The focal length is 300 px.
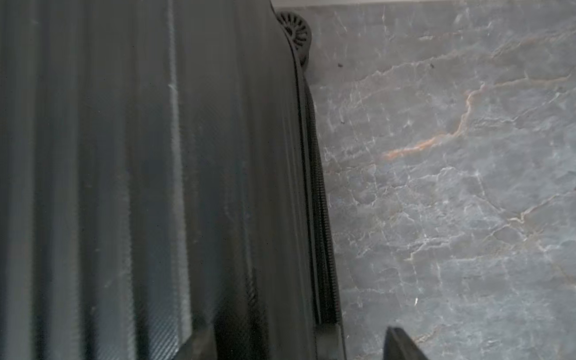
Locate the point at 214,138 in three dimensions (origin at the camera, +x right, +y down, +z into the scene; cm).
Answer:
(-2.7, -1.5, 11.2)

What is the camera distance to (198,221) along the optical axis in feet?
0.357

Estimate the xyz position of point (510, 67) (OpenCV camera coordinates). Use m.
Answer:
(0.228, -0.108, 0.287)

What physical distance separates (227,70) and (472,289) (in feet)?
0.913

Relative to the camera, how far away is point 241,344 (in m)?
0.100

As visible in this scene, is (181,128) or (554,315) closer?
(181,128)

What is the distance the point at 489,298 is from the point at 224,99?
0.285 m

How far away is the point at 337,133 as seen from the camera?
0.312 meters

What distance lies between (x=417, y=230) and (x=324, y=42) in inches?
8.46

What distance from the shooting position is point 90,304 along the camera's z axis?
0.374 ft

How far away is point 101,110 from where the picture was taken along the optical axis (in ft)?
0.407

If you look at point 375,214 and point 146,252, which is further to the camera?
point 375,214

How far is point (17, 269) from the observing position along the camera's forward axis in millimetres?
121

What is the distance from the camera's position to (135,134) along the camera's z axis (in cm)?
12.0

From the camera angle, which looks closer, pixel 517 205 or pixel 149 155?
pixel 149 155

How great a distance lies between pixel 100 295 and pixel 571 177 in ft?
1.206

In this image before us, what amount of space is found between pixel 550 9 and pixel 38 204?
44.2cm

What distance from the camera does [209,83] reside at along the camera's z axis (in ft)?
0.379

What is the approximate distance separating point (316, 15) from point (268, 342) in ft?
1.089

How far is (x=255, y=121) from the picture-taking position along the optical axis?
0.381ft

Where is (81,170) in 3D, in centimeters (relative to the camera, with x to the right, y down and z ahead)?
(-8.0, -0.4, 12.2)
